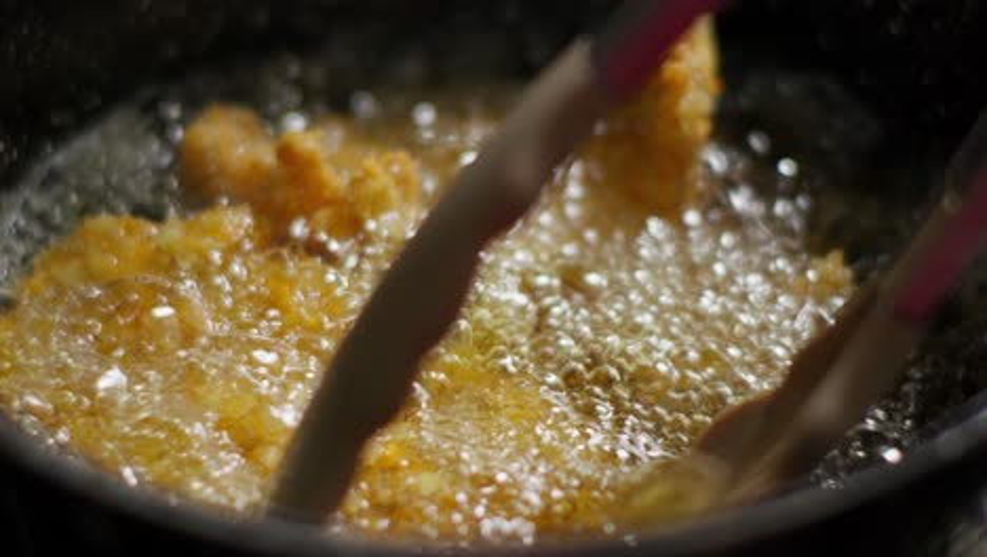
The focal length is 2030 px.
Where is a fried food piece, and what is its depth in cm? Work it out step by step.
Pixel: (296, 174)
Opposite edges: (182, 150), (414, 199)
Apparent span = sqrt((414 - 182)**2 + (199 - 150)**2) = 237 px
Real span ~ 7.5 cm
Distance from the camera = focal length * real span / apparent span = 2030 * 7.5 / 237 = 64.2 cm
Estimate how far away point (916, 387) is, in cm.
60.2
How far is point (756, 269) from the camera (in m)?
0.64
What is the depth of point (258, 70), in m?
0.72
